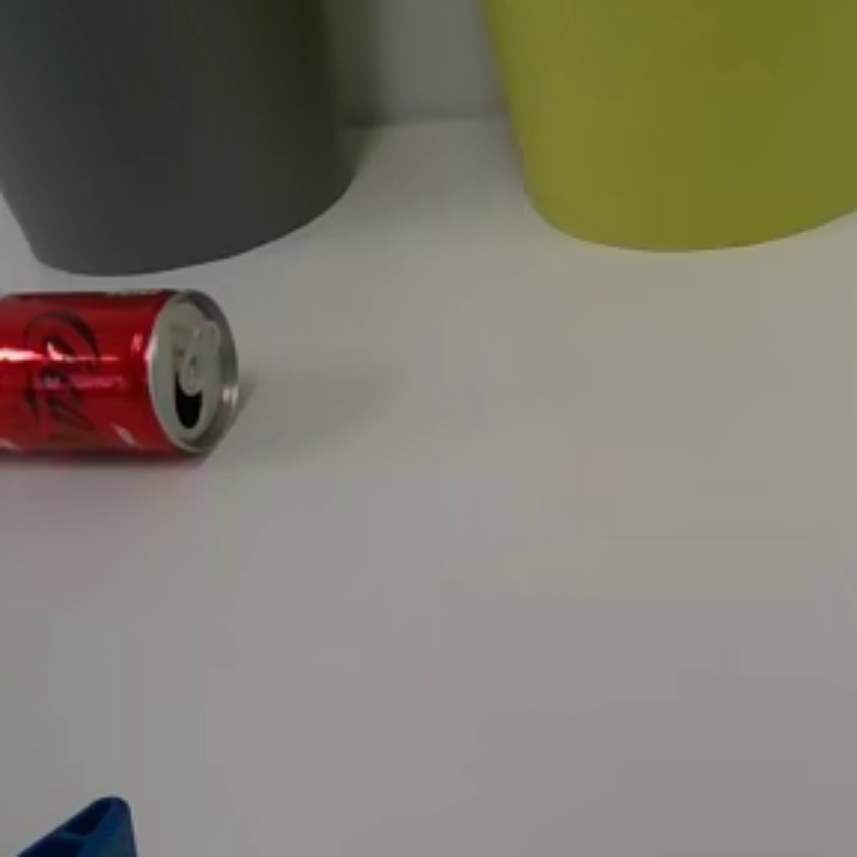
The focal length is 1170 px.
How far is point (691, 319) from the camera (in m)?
0.421
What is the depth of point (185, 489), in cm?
37.2
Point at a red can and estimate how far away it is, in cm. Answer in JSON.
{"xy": [147, 370], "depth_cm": 35.5}
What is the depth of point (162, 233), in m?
0.504
